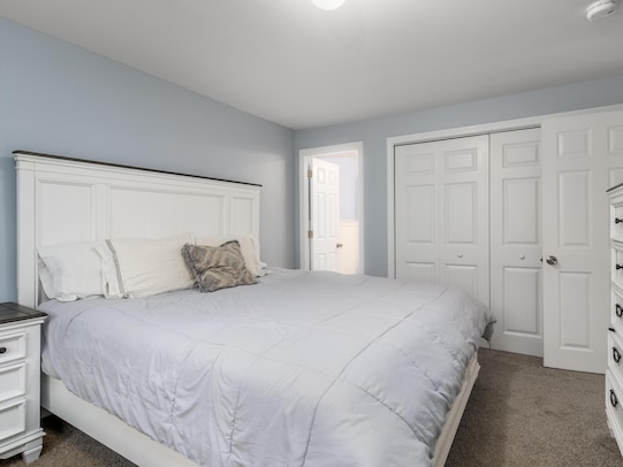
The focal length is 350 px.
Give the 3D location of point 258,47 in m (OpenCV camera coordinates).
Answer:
(-0.35, -1.26, 2.41)

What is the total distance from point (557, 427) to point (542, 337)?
4.08ft

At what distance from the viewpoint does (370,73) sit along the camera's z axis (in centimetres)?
277

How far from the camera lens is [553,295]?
2.78 m

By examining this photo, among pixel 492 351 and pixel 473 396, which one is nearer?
pixel 473 396

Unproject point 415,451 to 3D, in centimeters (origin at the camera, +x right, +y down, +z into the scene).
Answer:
(28, 59, 94)

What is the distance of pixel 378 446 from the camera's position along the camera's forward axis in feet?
2.89

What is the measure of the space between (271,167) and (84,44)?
2.04 m

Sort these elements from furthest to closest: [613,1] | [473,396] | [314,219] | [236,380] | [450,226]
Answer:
[314,219]
[450,226]
[473,396]
[613,1]
[236,380]

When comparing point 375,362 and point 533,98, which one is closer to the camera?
point 375,362

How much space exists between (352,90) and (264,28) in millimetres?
1163

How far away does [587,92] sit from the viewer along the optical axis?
2851 millimetres

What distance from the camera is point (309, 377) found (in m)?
1.03

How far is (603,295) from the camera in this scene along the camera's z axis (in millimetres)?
2617

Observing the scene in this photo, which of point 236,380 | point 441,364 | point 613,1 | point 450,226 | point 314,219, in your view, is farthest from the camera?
point 314,219

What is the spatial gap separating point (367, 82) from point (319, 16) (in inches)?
39.7

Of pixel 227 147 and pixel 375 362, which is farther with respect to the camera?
pixel 227 147

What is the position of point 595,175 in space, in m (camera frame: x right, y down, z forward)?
(2.21, -0.45, 2.63)

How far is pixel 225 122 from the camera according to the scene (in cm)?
350

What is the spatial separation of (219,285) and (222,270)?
0.49 feet

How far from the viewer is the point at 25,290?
212 cm

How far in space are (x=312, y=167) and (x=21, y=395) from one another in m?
3.41

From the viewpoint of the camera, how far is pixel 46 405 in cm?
202
